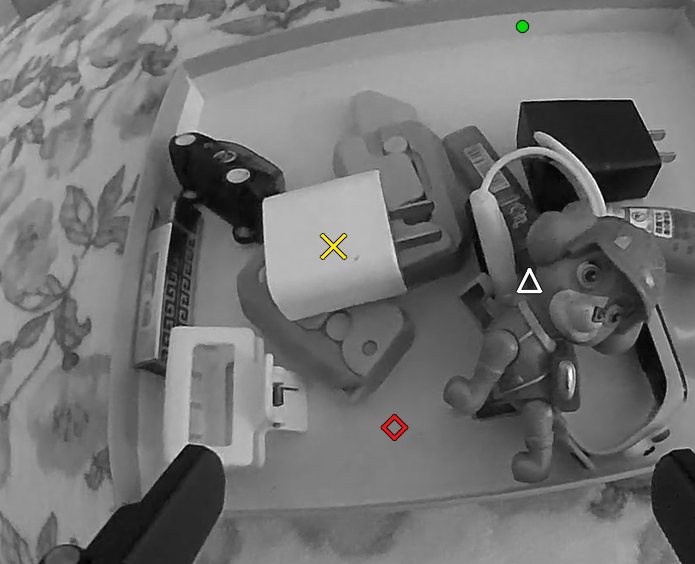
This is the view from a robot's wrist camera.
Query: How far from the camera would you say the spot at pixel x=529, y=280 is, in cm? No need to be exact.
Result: I'd say 16 cm.
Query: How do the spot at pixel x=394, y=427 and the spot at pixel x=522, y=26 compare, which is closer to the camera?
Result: It's the spot at pixel x=394, y=427.
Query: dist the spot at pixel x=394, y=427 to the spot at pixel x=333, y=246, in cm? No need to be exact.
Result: 7 cm
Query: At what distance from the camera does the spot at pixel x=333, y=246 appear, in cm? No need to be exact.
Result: Maybe 16 cm.
